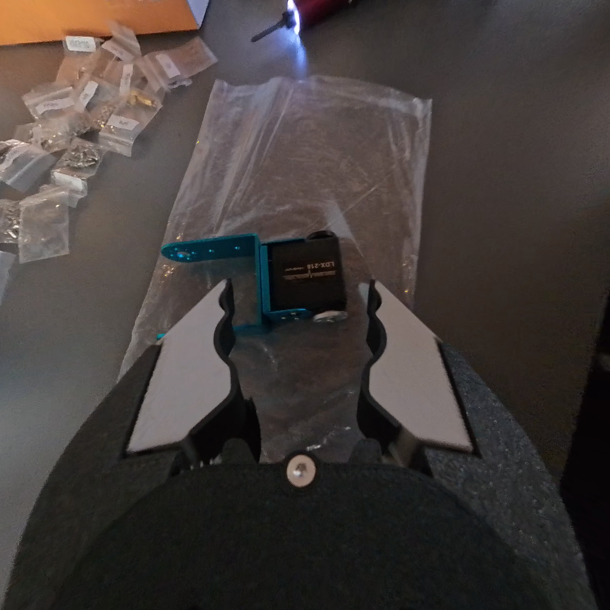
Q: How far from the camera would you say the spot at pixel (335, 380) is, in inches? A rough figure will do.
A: About 6in from the camera.
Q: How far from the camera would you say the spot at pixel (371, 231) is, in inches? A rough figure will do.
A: About 7in from the camera.
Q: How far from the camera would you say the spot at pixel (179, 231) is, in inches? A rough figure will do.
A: About 7in from the camera.
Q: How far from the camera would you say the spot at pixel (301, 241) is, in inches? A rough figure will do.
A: About 6in from the camera.
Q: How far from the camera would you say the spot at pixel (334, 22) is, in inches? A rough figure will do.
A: About 8in from the camera.
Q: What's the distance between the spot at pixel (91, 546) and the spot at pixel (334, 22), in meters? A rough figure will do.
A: About 0.33m.
